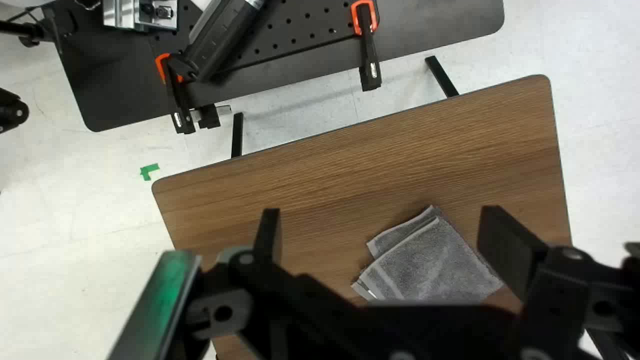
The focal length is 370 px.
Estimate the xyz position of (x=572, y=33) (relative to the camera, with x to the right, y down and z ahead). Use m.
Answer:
(0.781, -0.463, 1.147)

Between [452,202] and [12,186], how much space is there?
156.4 centimetres

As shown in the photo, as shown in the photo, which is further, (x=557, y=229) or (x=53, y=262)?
(x=53, y=262)

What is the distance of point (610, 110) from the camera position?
1.190 meters

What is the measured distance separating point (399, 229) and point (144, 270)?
1.185m

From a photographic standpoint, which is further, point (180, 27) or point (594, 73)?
point (594, 73)

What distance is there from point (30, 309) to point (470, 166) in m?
1.776

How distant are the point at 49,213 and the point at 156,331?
64.46 inches

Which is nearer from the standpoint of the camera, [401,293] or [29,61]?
[401,293]

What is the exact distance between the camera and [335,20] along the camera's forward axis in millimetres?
541

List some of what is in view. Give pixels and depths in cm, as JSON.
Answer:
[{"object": "grey towel", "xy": [437, 265], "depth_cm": 61.3}, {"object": "black workbench", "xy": [439, 34], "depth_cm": 54.5}, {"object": "brown desk", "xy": [350, 165], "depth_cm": 58.8}]

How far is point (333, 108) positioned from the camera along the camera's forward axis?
4.130ft

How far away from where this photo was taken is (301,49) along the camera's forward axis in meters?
0.559

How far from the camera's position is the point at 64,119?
50.99 inches

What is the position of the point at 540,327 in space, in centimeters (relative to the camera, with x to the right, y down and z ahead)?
(4.6, 3.1, 7.7)

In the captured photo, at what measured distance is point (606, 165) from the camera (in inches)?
48.59

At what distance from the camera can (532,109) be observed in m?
0.545

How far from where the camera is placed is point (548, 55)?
1.168 meters
